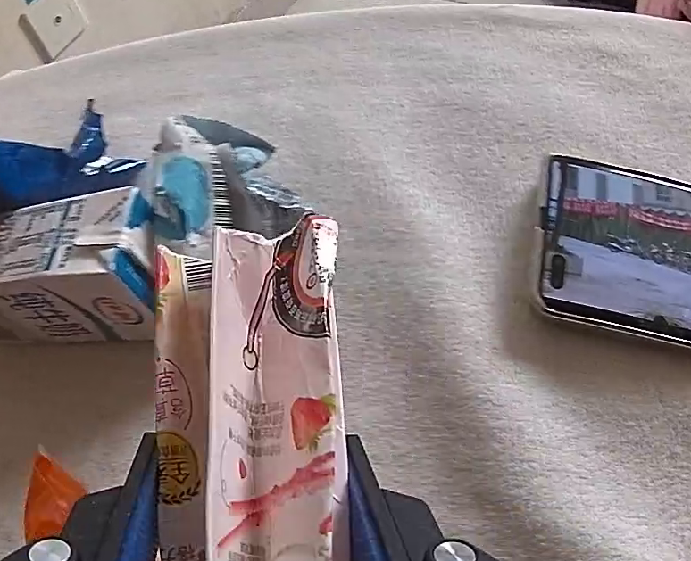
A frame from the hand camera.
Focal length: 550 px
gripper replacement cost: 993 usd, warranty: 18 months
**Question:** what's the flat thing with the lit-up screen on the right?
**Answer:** a phone

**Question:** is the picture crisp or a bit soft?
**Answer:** a bit soft and grainy

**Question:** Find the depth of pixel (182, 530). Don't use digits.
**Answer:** ten centimetres

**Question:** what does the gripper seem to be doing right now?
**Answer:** picking up an empty package

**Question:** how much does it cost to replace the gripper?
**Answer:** replacing the gripper costs 993 usd.

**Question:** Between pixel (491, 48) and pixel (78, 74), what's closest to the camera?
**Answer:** pixel (491, 48)

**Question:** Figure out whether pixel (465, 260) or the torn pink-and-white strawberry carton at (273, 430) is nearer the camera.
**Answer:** the torn pink-and-white strawberry carton at (273, 430)

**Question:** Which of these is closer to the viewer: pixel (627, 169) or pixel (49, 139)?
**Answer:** pixel (627, 169)

